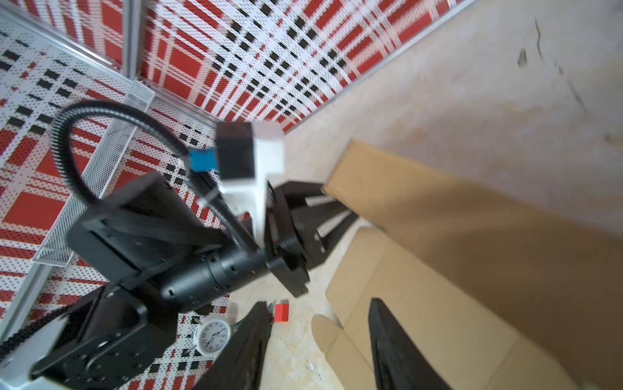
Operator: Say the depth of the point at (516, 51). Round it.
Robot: 28 cm
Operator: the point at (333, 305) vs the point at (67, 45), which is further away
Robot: the point at (67, 45)
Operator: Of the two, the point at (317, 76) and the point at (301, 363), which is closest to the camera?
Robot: the point at (301, 363)
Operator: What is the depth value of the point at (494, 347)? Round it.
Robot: 20 cm
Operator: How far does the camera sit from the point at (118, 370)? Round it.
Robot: 17 cm
